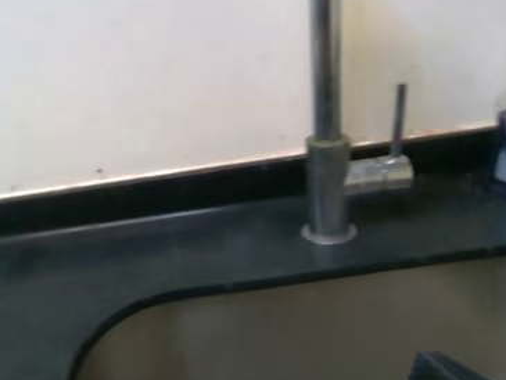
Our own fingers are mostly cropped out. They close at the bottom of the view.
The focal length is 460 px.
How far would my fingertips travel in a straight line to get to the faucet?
313 mm, roughly.
